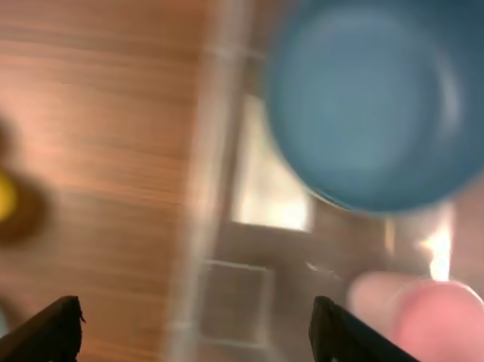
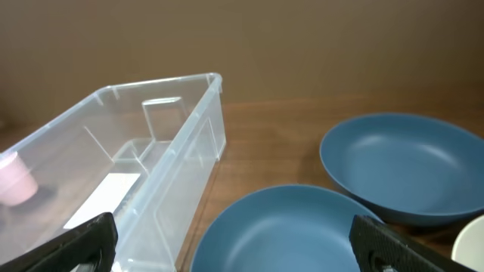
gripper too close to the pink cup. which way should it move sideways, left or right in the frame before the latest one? Left.
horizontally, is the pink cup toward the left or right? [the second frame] Left.
